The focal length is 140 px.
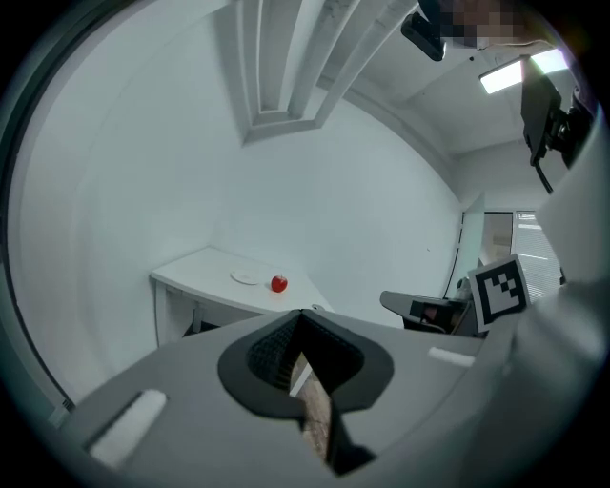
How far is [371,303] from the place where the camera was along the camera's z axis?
1.332 meters

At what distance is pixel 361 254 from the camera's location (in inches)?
48.72

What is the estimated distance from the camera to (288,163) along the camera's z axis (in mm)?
1006

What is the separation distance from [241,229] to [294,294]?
23.85 inches

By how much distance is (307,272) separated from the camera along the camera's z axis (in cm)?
112.8

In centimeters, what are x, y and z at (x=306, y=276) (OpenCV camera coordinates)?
(0.9, 26.4, 109.3)

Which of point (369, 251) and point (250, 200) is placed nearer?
point (250, 200)

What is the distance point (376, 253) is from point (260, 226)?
106.0cm

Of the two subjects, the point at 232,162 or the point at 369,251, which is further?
the point at 369,251

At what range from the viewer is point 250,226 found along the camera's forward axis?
98.8 cm

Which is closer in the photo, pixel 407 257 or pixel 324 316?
pixel 324 316

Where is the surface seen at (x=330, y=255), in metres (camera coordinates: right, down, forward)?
(0.204, 0.107, 1.163)

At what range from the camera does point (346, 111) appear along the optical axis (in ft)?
3.523

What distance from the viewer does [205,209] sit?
724 mm

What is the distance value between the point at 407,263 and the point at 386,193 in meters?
0.821

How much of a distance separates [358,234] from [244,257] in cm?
95.1

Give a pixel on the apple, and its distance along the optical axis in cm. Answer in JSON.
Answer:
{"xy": [278, 283], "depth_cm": 67.0}

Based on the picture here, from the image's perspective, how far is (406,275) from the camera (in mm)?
1433
